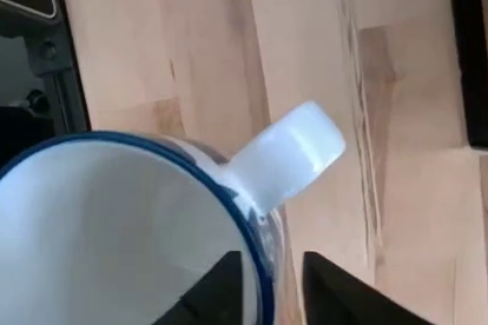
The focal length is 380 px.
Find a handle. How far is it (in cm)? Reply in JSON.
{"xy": [292, 151], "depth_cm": 9.1}
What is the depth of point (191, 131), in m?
0.192
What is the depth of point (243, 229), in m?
0.085
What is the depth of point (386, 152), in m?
0.175
